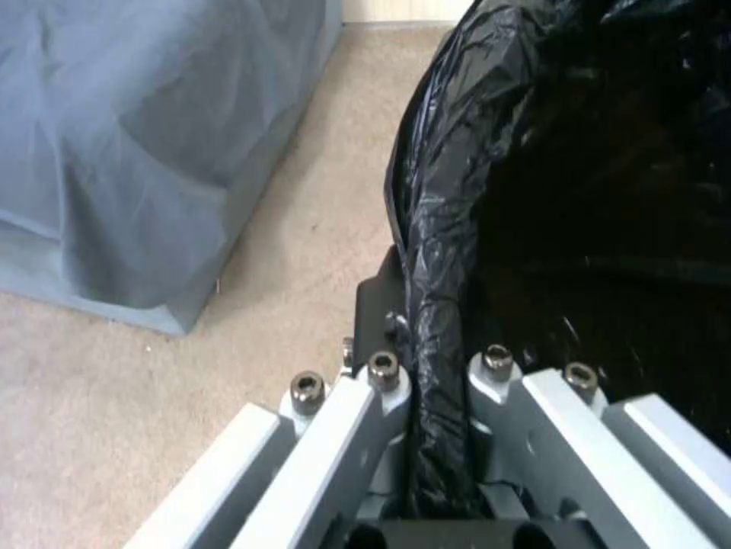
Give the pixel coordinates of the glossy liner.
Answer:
(433, 251)

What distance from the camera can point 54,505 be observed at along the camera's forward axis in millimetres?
479

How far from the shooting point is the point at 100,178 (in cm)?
37.7

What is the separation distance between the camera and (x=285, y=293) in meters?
0.59

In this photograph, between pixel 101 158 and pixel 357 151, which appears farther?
pixel 357 151

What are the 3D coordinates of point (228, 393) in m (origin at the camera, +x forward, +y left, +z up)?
(0.522, 0.192, -0.120)

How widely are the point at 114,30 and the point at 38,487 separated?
0.46 m

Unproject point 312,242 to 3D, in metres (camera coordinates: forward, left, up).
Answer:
(0.639, 0.091, 0.046)

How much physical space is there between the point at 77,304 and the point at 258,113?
0.39 m

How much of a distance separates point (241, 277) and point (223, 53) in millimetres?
259

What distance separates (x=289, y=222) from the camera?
2.206 feet

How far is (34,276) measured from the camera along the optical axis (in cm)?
58.5

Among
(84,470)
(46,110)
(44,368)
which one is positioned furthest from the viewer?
(44,368)

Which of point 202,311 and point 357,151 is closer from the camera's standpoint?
point 202,311

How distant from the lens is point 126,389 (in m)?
0.55

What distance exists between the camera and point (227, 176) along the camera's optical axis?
1.724 feet

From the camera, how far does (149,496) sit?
0.47m

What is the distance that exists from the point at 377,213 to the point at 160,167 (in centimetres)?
34.5
